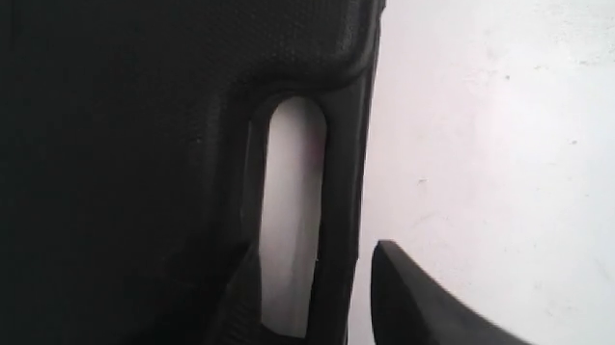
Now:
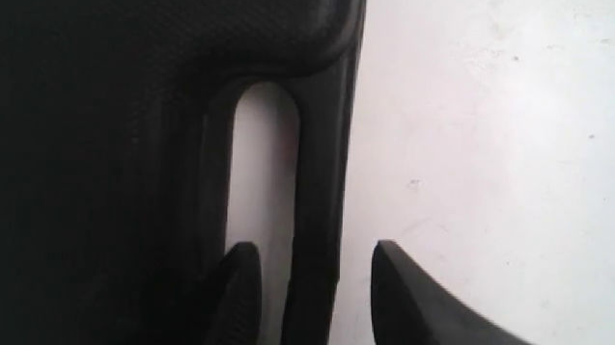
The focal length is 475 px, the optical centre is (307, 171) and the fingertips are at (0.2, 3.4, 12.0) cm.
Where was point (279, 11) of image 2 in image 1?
[312, 41]
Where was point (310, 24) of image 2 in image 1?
[337, 51]
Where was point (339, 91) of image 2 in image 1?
[358, 103]
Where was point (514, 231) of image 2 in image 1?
[509, 223]
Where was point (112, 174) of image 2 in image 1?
[176, 169]
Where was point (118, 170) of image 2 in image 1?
[181, 165]
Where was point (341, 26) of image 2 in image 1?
[360, 53]
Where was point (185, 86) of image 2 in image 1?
[236, 98]
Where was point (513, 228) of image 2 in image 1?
[508, 221]
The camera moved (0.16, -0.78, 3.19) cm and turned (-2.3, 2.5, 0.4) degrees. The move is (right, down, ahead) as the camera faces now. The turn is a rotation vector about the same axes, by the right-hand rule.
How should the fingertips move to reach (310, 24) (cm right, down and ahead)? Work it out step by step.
In image 1: (337, 51)
Lens distortion: small
Without the rotation = (337, 51) rotated by (2.3, -2.5, -0.4) degrees = (316, 31)
Parallax in y = 31 − 24 = 7 px, too small to triangulate
Estimated depth ≈ 10.7 cm
Right of the camera = (x − centre x) × depth ÷ focal length = (310 − 307) × 10.7 ÷ 475 = 0.1 cm
Down from the camera = (y − centre y) × depth ÷ focal length = (24 − 171) × 10.7 ÷ 475 = -3.3 cm
Offset = (right, down, depth) − fingertips = (0.1, -3.3, 10.7) − (0.2, 3.4, 12.0) = (-0.1, -6.7, -1.3) cm
Between the fingers? no
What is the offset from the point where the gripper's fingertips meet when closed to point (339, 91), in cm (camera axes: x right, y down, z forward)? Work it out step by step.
In image 1: (358, 103)
Lens distortion: small
Without the rotation = (358, 103) rotated by (2.3, -2.5, -0.4) degrees = (337, 83)
Parallax in y = 83 − 91 = -8 px, too small to triangulate
Estimated depth ≈ 12.4 cm
Right of the camera = (x − centre x) × depth ÷ focal length = (339 − 307) × 12.4 ÷ 475 = 0.8 cm
Down from the camera = (y − centre y) × depth ÷ focal length = (91 − 171) × 12.4 ÷ 475 = -2.1 cm
Offset = (right, down, depth) − fingertips = (0.8, -2.1, 12.4) − (0.2, 3.4, 12.0) = (0.6, -5.5, 0.4) cm
Between the fingers? no
